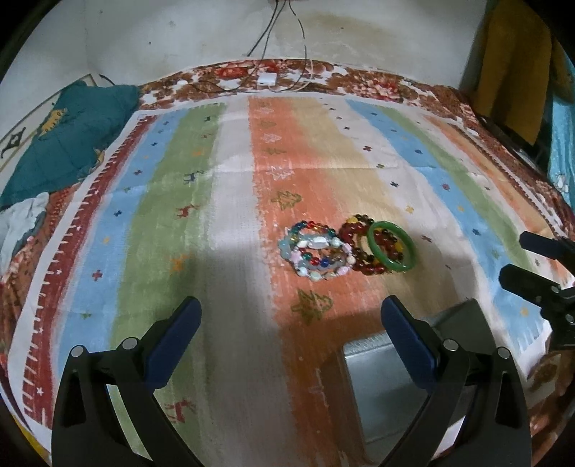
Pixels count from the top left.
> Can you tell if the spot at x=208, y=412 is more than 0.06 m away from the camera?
yes
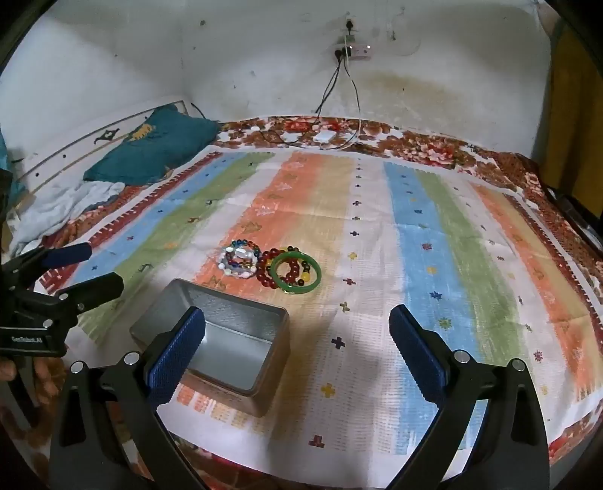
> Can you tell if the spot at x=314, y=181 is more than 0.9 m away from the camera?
no
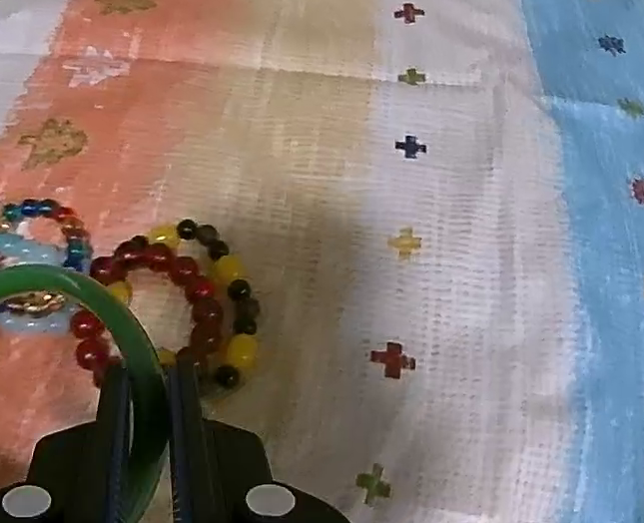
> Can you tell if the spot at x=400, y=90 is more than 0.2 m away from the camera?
yes
